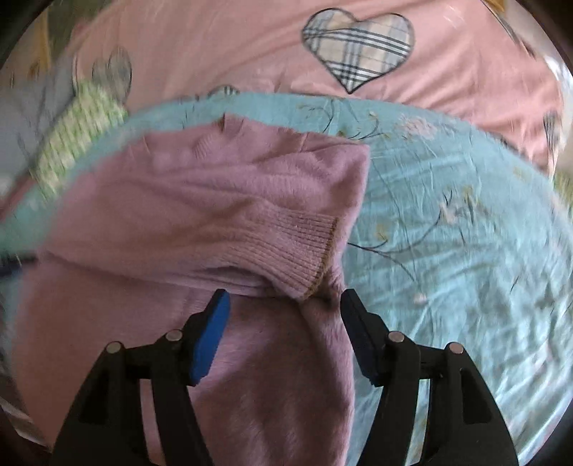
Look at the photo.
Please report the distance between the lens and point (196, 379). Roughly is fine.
Maybe 6 centimetres.
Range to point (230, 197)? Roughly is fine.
About 21 centimetres.
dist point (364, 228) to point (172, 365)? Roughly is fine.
It's about 19 centimetres.
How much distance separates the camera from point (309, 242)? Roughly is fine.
That's 17 centimetres.
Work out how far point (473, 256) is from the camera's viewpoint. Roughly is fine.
It's roughly 16 centimetres from the lens.
